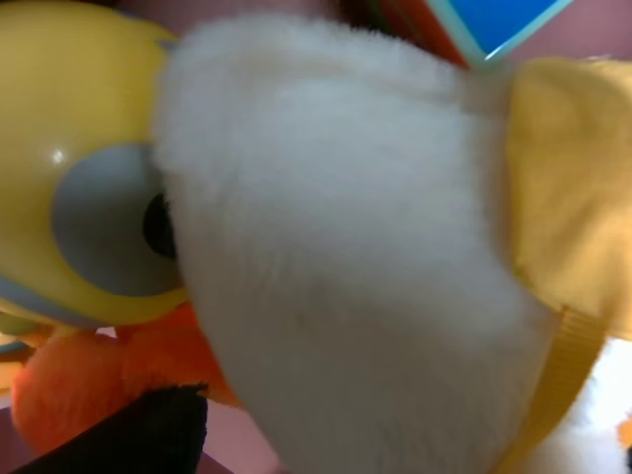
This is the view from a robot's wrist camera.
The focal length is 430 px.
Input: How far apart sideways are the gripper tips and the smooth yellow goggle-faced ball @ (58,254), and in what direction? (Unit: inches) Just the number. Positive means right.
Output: -1.7
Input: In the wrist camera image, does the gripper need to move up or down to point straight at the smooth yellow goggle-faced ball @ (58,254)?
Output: up
